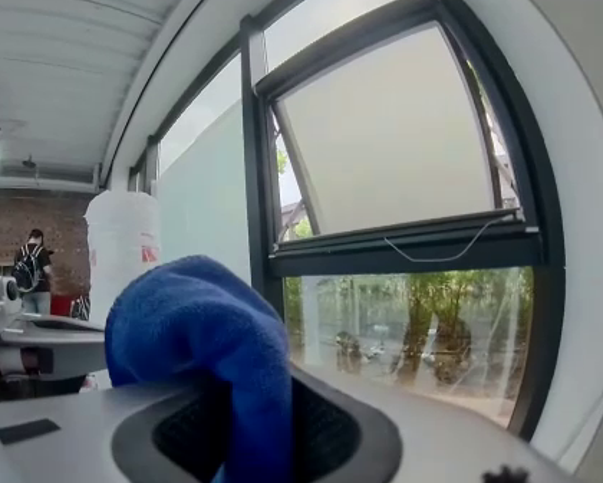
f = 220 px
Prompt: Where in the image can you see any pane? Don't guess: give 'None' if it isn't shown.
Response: (418, 305)

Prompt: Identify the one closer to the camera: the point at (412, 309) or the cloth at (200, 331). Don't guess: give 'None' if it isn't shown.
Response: the cloth at (200, 331)

